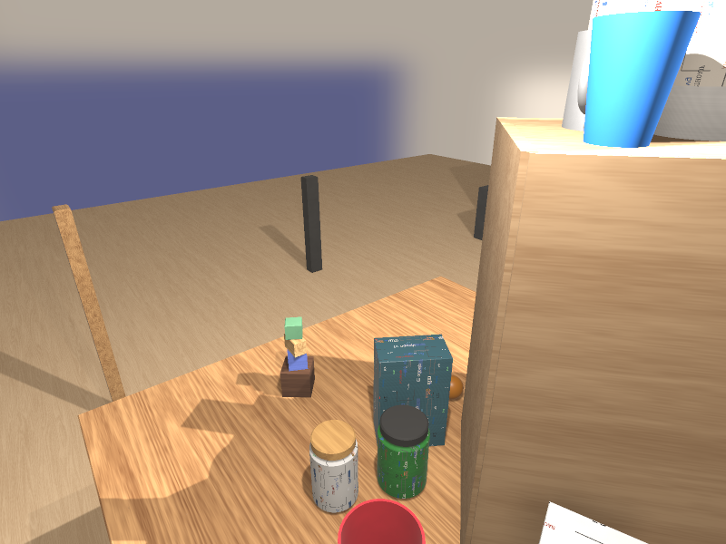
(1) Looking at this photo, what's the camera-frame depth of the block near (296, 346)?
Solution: 29.5 inches
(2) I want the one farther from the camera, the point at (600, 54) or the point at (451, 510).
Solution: The point at (451, 510)
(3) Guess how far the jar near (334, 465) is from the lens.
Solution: 21.4 inches
